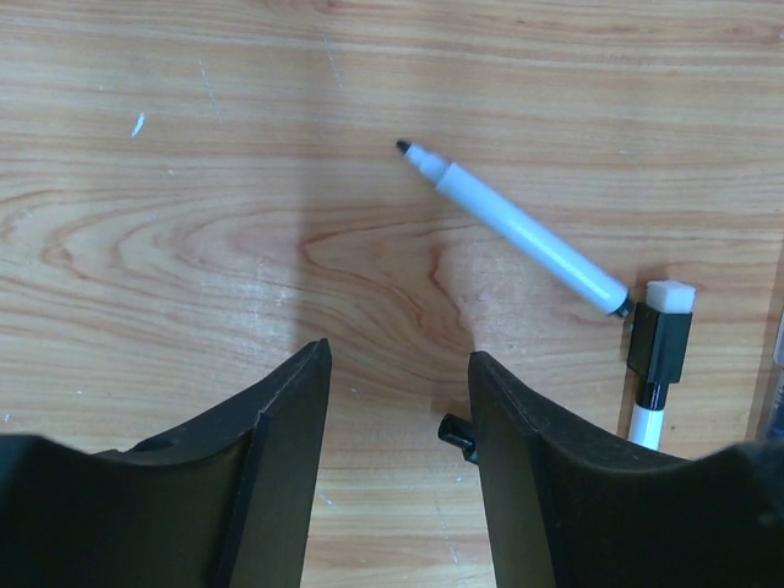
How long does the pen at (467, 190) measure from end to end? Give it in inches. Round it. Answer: about 4 inches
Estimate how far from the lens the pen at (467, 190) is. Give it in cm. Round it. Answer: about 14 centimetres
